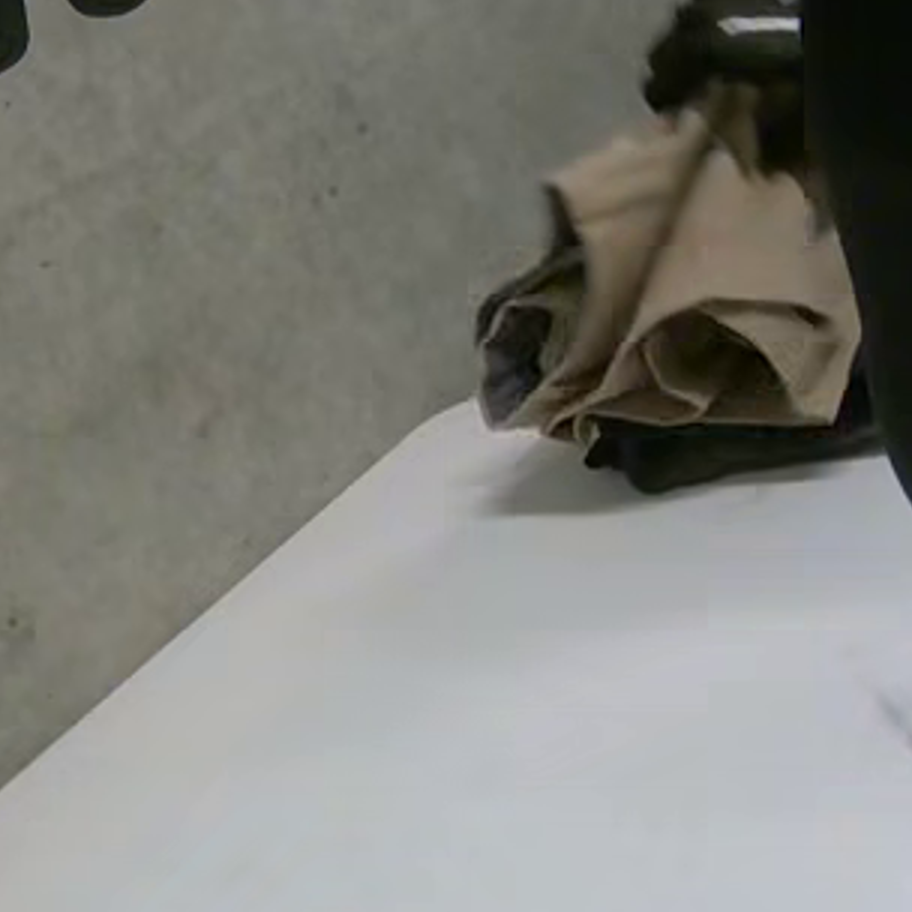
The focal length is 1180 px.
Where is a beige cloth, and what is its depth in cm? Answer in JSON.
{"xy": [688, 301], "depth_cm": 58.5}
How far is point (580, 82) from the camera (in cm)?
127.7
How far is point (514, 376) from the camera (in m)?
0.71
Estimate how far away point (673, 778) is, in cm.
42.6
